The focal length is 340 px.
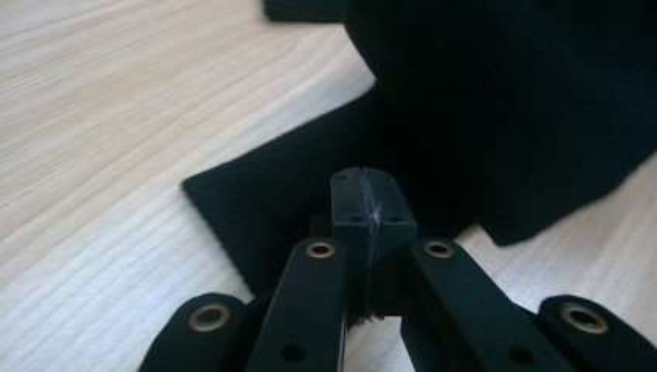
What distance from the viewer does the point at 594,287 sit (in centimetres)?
12.1

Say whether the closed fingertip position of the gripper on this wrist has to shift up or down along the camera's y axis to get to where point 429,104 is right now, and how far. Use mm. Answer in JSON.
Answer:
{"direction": "up", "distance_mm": 35}

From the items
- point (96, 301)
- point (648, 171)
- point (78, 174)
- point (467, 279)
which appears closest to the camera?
point (467, 279)

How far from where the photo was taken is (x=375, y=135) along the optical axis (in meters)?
0.146

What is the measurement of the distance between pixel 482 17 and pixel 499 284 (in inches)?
3.45

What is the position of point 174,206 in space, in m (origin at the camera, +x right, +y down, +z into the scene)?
(-0.057, 0.008, 0.123)

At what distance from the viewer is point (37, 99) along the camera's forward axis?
141mm

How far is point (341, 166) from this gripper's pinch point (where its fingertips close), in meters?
0.026

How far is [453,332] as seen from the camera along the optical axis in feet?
0.170

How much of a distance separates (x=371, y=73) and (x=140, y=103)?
0.348ft

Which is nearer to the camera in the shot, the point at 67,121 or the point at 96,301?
the point at 96,301

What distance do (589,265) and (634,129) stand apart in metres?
0.057

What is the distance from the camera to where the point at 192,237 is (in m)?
0.119

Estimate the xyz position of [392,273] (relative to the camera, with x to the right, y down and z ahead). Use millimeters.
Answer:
(15, 21, 80)

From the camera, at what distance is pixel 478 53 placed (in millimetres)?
94

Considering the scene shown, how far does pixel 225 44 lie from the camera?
0.547ft

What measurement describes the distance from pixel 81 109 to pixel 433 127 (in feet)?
0.471

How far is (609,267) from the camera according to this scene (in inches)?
4.94

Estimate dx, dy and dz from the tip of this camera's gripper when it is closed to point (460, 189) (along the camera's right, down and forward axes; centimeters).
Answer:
(3.8, -0.6, 0.7)

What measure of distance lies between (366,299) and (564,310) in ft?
0.135

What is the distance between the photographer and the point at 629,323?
116 mm

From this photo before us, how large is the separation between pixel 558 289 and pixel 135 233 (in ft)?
0.499

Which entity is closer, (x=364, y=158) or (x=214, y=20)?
(x=364, y=158)

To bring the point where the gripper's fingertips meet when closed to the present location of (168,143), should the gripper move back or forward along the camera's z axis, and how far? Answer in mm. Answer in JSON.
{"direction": "forward", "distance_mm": 23}

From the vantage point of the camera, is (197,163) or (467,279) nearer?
(467,279)

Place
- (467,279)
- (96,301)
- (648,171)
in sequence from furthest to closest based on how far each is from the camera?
(648,171), (96,301), (467,279)

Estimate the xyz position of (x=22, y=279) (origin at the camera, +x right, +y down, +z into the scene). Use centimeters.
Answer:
(-9.9, 3.0, 10.8)
